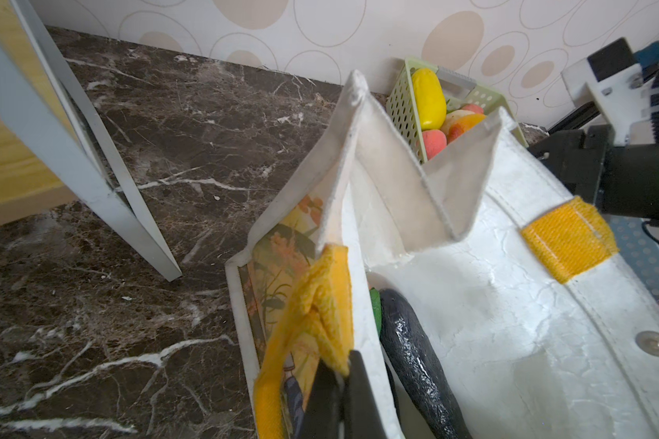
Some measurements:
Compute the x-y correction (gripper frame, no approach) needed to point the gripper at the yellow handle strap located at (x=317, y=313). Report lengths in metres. 0.006 meters to the left, then 0.029 meters up
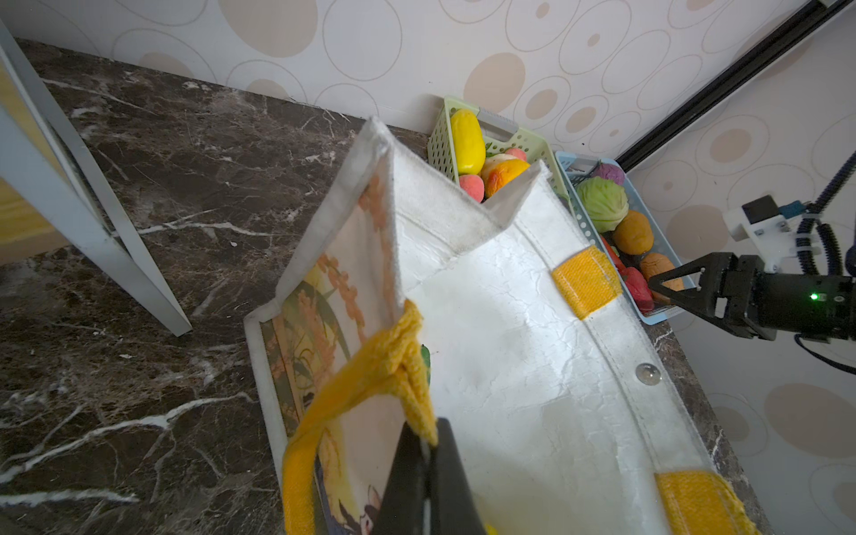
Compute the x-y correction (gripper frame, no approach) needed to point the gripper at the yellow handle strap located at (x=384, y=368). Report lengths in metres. 0.010 meters to the left, then 0.026 meters up
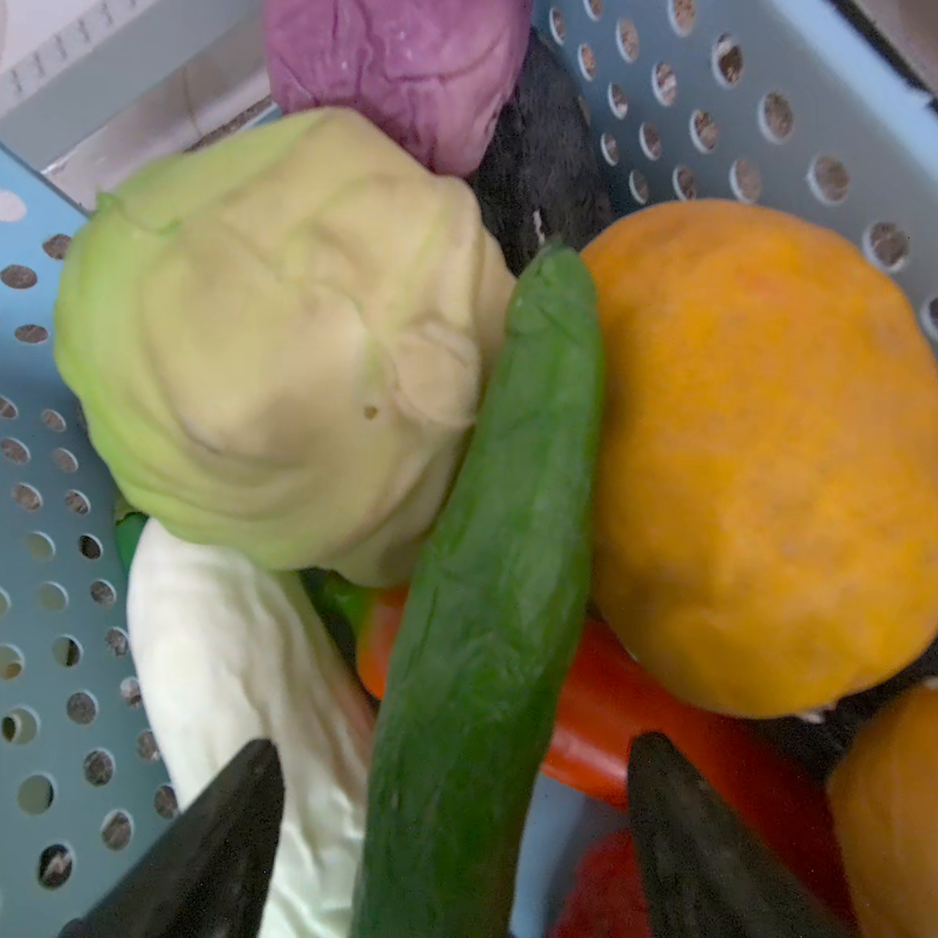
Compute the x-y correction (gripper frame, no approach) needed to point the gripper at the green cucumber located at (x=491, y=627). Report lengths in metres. 0.006 meters to the right, then 0.034 meters up
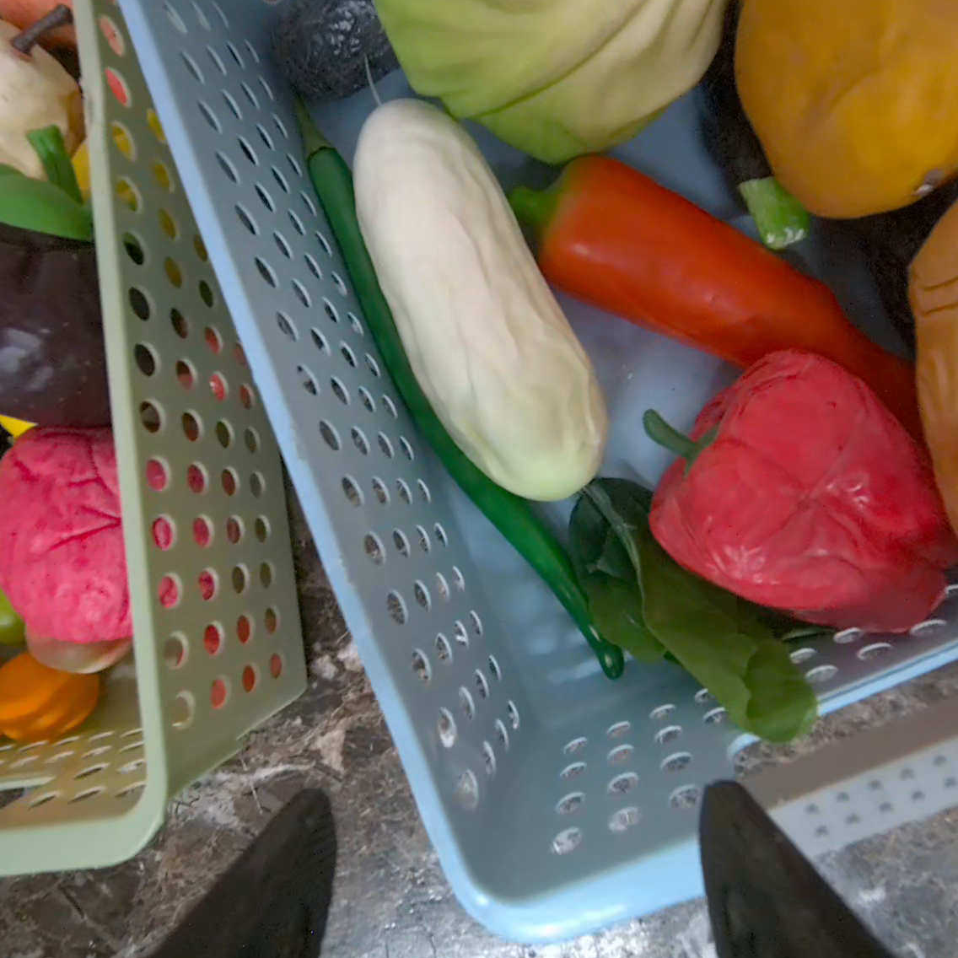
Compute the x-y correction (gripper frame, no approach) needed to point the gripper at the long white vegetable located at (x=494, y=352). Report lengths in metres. 0.005 meters to the left, then 0.049 meters up
